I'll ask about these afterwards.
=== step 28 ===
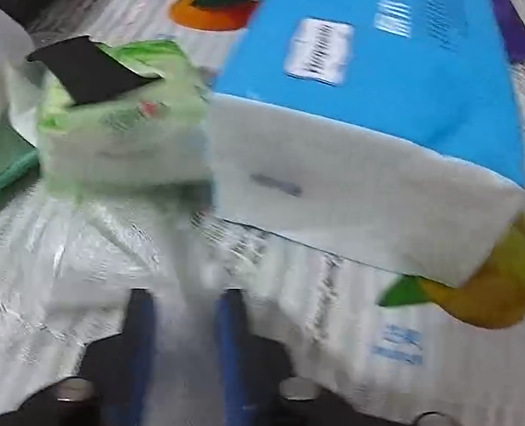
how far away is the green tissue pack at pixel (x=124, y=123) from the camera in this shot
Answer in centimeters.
12.4 cm.
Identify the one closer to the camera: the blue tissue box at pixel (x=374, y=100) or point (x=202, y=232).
The blue tissue box at pixel (x=374, y=100).
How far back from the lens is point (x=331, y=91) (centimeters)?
10.6 cm.
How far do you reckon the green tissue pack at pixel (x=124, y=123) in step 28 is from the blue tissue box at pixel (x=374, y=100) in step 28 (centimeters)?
7.0 cm.
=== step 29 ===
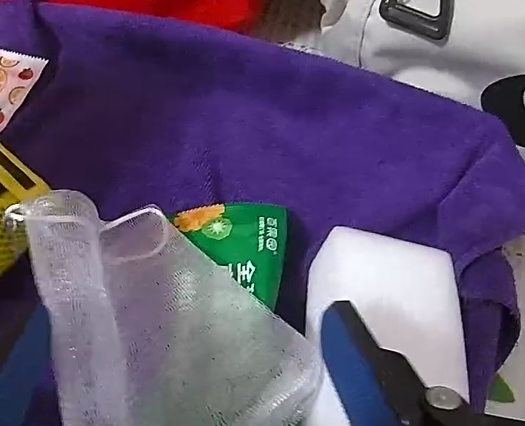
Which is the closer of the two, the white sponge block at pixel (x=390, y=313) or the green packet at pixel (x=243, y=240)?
The white sponge block.
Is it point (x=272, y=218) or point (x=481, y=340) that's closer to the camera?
Point (x=481, y=340).
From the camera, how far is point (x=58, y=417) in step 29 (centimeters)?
12.8 cm.
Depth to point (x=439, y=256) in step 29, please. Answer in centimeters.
15.5 cm.
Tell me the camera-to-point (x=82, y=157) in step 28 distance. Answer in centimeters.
12.4 cm.
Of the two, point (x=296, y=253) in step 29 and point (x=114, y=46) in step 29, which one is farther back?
Point (x=114, y=46) in step 29.
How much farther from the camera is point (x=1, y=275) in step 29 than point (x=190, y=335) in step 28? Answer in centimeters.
5.1 cm.
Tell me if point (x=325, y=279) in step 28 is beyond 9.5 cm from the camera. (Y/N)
Y.
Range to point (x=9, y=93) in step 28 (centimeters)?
14.5 cm.
